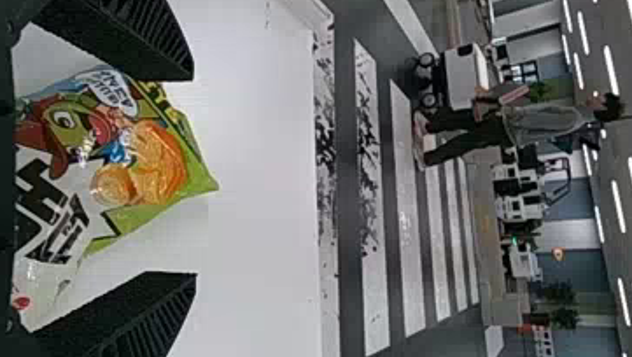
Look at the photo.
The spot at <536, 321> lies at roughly 1217.0 cm from the camera.
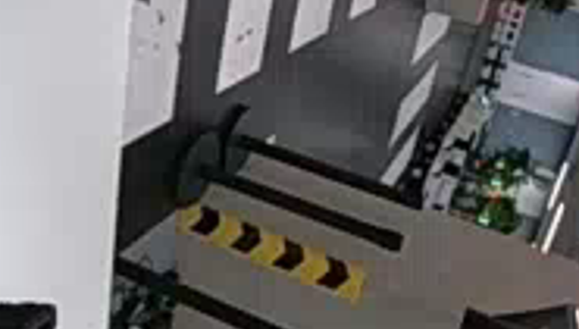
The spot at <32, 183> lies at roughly 61.6 cm from the camera.
